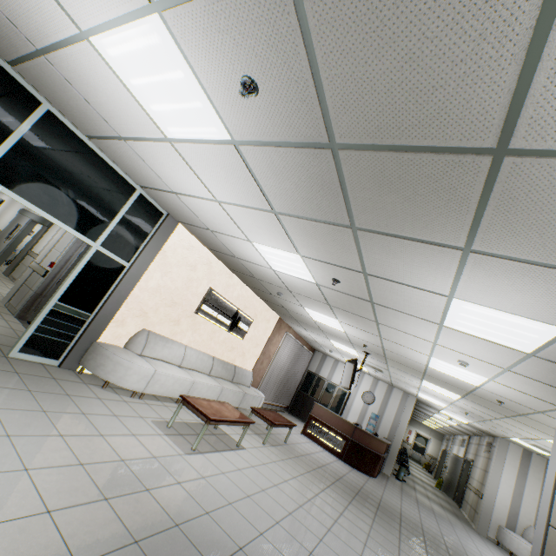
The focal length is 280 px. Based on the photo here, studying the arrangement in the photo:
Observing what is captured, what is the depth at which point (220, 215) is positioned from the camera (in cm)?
430

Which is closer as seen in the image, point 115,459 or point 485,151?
point 485,151

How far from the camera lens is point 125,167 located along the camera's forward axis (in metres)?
4.44

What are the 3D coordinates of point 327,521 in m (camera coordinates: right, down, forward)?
(0.77, 3.85, 4.39)

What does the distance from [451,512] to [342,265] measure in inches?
499

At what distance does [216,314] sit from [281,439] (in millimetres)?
4013

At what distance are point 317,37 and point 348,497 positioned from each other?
25.3ft

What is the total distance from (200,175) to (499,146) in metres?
2.96

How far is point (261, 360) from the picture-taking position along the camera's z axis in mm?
10344

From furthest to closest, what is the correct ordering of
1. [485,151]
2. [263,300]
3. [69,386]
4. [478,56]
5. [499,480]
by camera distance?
[499,480], [263,300], [69,386], [485,151], [478,56]

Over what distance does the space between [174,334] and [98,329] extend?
175 centimetres

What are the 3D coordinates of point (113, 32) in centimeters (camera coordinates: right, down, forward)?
(-124, -185, 209)

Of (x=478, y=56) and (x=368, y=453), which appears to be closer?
(x=478, y=56)

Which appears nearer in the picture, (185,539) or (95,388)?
(185,539)

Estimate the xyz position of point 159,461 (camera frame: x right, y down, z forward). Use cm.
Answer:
(-151, 234, 354)

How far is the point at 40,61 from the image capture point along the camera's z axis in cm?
292

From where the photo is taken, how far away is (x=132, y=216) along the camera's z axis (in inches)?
199

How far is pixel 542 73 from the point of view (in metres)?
1.16

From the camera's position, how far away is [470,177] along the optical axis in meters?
1.74

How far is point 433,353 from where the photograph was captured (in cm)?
530

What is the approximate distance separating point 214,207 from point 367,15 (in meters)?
3.18

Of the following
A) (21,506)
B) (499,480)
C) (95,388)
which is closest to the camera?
(21,506)

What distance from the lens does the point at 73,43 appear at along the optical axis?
2434mm
